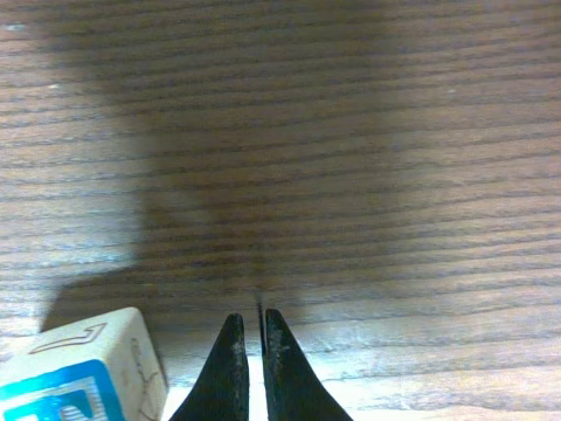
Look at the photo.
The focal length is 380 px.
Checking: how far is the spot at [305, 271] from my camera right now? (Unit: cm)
10.9 centimetres.
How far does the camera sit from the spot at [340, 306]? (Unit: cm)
11.1 centimetres.
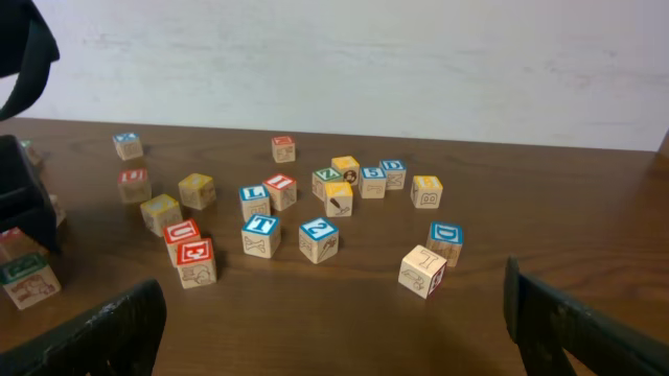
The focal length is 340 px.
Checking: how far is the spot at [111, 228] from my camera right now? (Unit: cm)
37.4 centimetres.
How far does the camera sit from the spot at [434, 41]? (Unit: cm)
53.7 centimetres.
